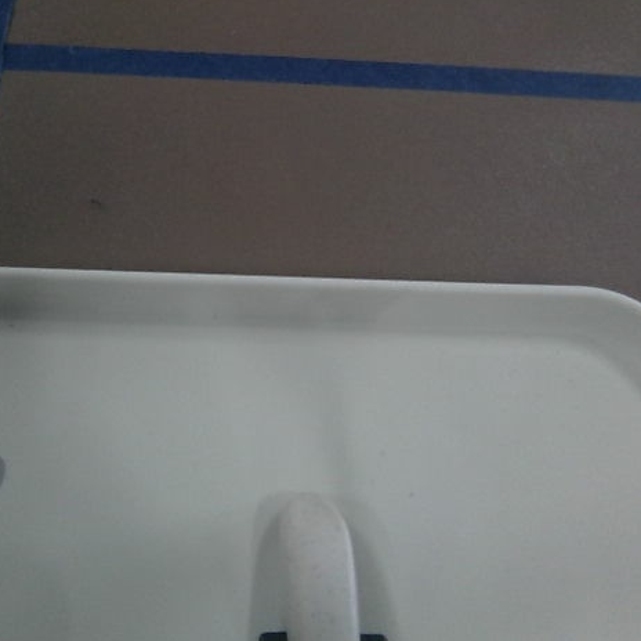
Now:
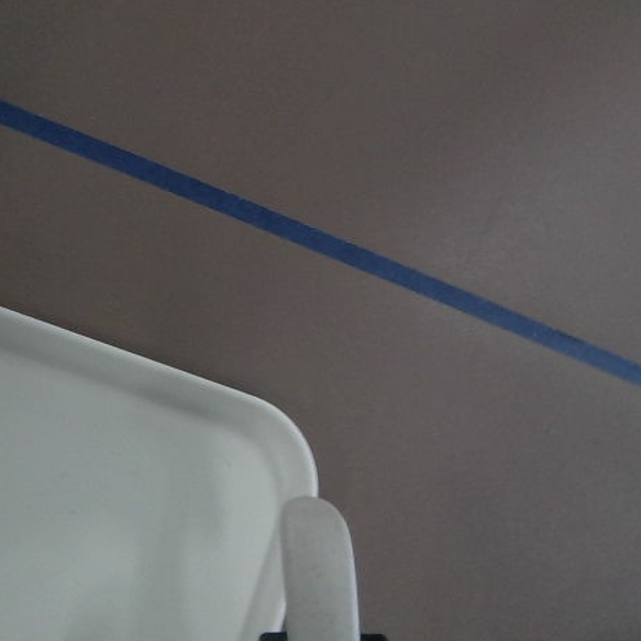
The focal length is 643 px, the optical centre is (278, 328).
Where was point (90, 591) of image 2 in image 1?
[470, 587]
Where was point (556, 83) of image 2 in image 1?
out of view
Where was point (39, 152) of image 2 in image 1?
[192, 92]
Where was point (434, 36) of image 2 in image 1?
out of view
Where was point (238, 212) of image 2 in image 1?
[444, 81]
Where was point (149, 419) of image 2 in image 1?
[449, 357]
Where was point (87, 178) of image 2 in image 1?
[257, 103]
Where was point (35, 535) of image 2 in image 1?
[376, 537]
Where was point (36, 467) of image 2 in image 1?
[343, 455]
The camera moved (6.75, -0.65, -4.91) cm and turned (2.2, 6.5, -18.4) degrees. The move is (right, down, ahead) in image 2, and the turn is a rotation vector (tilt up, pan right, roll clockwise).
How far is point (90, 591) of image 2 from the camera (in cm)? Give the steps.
Same point in image 1: (470, 587)
Lens distortion: small
Corrected for the turn = (470, 587) rotated by (-2.2, -6.5, 18.4) degrees = (302, 646)
Parallax in x = 302 - 90 = 212 px
Pixels from centre = 302 - 278 = 24 px
Depth = (focal length · move right - pixels from centre · move ahead) / parallax = (643 · 6.75 - 24 · (-4.91)) / 212 = (4340.25 - (-117.84)) / 212 = 4458.09 / 212 = 21.0 cm
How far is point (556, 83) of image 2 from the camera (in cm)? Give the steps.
Same point in image 1: out of view, so can't triangulate
Depth ≈ 33.1 cm
